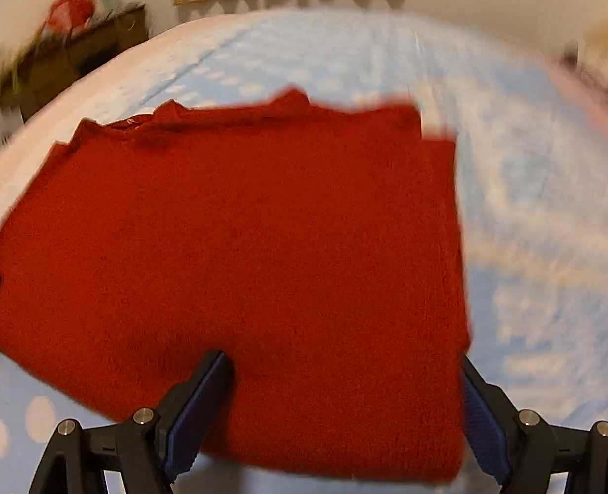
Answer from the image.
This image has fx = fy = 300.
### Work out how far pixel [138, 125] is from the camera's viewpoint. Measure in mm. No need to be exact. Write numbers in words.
two hundred sixty-six millimetres

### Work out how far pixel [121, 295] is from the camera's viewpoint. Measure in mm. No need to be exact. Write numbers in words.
one hundred forty-one millimetres

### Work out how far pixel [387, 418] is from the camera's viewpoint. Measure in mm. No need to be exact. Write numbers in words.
ninety-five millimetres

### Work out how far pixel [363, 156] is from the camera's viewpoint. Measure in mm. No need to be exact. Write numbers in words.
one hundred ninety-two millimetres

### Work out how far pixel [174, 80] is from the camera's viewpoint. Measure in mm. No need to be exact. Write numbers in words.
three hundred eighty millimetres

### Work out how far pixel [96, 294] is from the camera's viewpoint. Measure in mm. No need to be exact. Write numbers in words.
one hundred forty-three millimetres

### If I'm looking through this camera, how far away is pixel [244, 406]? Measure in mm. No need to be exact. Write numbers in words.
one hundred four millimetres

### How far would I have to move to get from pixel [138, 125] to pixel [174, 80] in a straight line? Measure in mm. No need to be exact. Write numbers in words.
one hundred seventy millimetres

